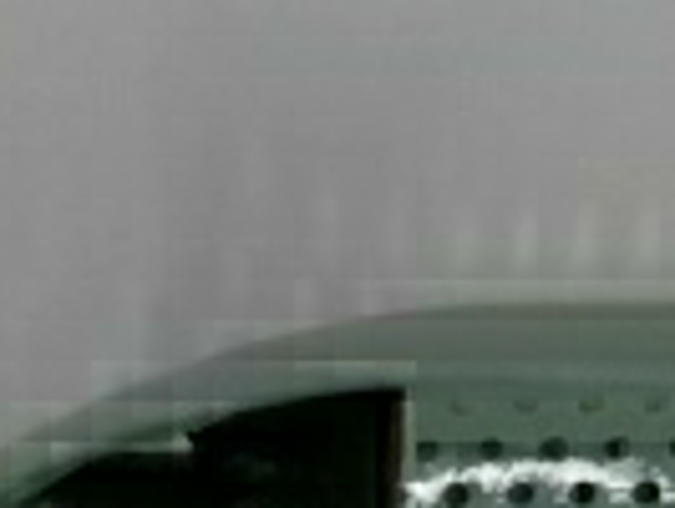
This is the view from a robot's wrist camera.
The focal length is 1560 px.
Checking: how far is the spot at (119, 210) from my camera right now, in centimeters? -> 20.4 cm
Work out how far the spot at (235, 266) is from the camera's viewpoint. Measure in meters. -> 0.204 m
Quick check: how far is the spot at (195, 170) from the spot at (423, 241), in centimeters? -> 3.1 cm
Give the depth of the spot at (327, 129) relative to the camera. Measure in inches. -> 7.9 in
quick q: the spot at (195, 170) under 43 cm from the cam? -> yes
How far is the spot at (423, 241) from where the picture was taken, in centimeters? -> 20.2 cm
